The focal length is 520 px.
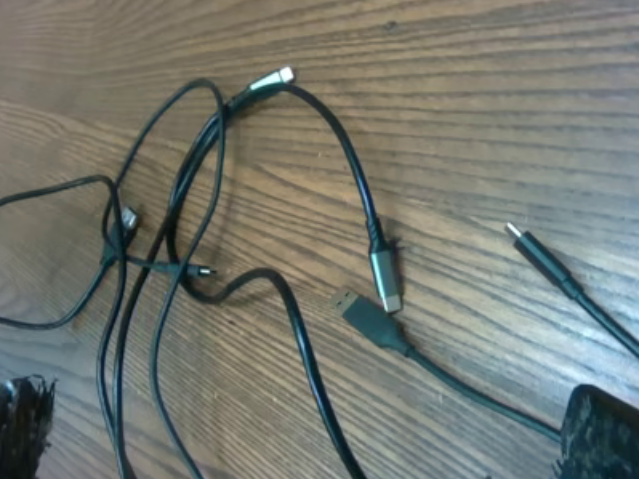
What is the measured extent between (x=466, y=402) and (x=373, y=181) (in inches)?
4.40

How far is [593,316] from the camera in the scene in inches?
7.53

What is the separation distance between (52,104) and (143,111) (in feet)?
0.519

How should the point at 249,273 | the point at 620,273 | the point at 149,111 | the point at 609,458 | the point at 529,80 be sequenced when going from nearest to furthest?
the point at 609,458
the point at 620,273
the point at 529,80
the point at 249,273
the point at 149,111

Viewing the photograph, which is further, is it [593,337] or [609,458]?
[593,337]

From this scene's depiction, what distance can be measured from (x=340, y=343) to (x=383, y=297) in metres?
0.035

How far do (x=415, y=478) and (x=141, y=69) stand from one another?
0.355 m

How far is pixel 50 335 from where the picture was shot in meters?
0.405

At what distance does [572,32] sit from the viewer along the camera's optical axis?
0.220 metres

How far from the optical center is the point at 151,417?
321mm

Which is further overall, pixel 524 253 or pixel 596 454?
pixel 524 253

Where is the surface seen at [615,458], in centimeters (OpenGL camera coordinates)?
(4.5, -3.3, -8.1)

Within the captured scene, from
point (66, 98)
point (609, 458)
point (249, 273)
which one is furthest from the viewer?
point (66, 98)

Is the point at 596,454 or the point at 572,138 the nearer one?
the point at 596,454

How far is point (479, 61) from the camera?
0.243 metres

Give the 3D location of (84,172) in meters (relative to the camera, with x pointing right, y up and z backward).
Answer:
(-0.197, 0.056, -0.429)

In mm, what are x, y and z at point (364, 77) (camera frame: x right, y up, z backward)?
(24, 88, -280)

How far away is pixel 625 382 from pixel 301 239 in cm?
16.0

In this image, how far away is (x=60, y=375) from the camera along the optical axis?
385mm

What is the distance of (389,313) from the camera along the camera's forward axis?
0.793 feet

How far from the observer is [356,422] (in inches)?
9.51

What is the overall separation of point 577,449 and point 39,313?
0.428 metres

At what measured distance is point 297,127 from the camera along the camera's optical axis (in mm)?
301
